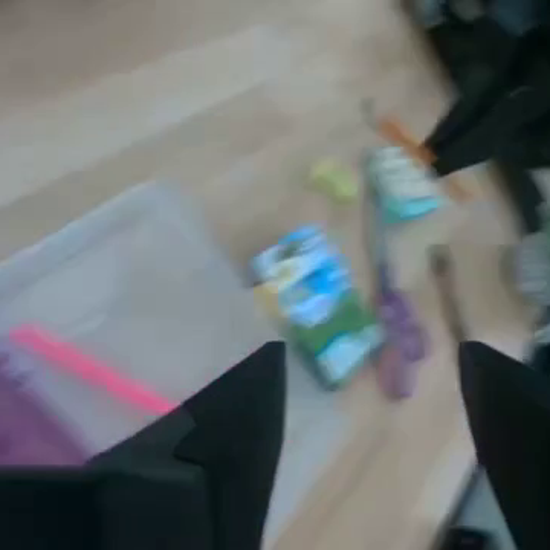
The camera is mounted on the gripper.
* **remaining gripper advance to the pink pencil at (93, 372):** 0.157 metres.
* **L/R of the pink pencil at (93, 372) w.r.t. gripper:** Left.
